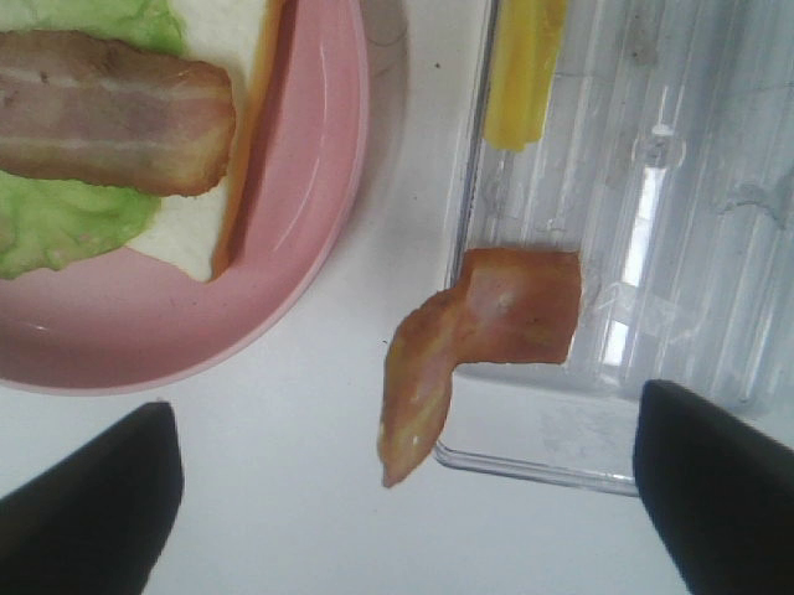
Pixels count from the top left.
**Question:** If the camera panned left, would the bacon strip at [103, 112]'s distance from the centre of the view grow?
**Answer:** No.

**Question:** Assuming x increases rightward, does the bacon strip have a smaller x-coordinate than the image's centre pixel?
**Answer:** Yes.

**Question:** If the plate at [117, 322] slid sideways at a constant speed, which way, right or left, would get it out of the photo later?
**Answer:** Right.

